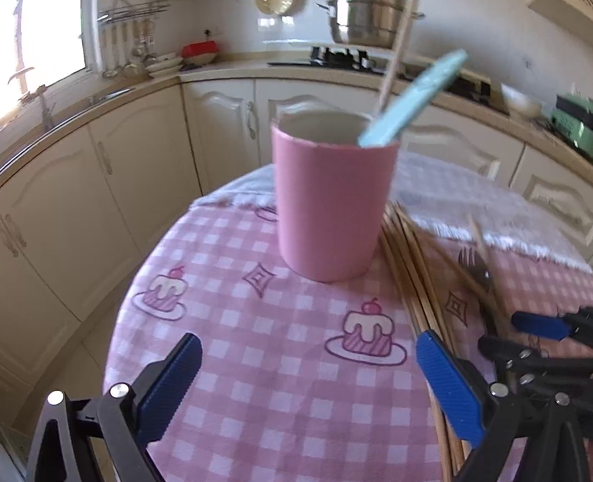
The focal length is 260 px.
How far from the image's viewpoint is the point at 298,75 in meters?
0.668

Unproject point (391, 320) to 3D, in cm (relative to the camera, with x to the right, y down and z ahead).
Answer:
(6.8, 5.7, 17.3)

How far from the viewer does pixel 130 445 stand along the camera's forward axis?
0.040 meters

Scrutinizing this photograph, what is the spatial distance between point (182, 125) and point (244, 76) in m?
0.423

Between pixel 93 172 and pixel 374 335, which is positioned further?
pixel 93 172

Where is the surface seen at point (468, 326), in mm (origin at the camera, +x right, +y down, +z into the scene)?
(133, 64, 164)

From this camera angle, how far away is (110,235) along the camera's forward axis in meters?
0.883

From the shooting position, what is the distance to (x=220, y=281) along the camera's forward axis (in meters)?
0.201

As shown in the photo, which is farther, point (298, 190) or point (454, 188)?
point (454, 188)

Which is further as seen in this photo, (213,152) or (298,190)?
(213,152)

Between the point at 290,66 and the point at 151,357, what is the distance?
826 millimetres

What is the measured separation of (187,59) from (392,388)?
171.6 centimetres

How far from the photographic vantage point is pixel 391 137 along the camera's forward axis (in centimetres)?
14.2

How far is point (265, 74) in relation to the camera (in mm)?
717

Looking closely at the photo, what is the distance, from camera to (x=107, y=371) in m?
0.138

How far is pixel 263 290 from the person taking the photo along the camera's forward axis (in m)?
0.195

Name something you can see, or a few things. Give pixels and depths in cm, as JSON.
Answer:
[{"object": "pink cup", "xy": [331, 204], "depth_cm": 15.5}, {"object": "round desk", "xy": [263, 401], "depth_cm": 13.4}]

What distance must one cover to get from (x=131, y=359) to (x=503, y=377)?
27.2 centimetres
